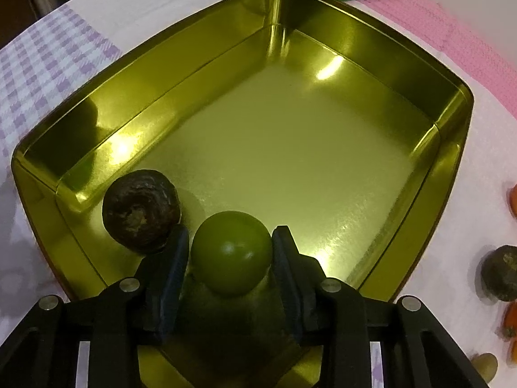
Look at the dark round fruit at (x=141, y=204): is the green fruit at (x=230, y=254) to its left or its right in the photo?

right

Based on the photo, is the green fruit at (x=230, y=254) too wide to grip with fingers that open to 8 cm? Yes or no?

No

